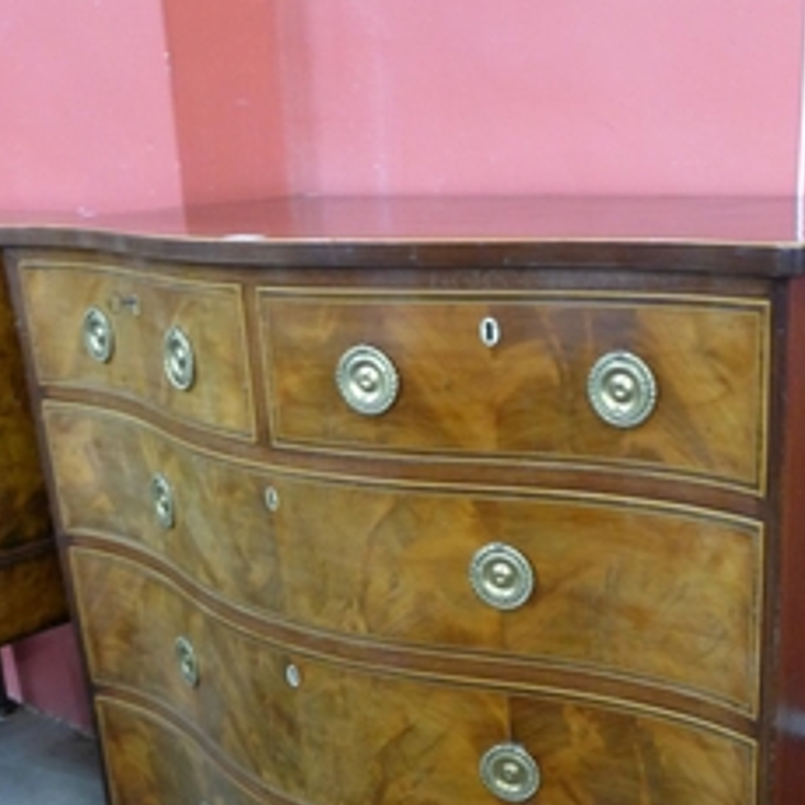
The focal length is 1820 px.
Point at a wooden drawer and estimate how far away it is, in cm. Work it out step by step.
Position in the image: (428, 558)
Edges: (57, 481), (757, 621)
Size in pixels = sqrt((757 - 57)^2 + (621 - 481)^2) = 714 px
True size: about 76.8 cm
Distance from the camera = focal length * true size / size in pixels = 1820 * 76.8 / 714 = 195.8 cm
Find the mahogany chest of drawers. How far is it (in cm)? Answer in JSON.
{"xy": [533, 610], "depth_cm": 192.0}
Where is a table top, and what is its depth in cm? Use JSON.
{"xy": [526, 236], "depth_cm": 179.8}
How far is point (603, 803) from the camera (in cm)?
198.0
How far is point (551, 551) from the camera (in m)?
1.885
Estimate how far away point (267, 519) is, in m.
2.070
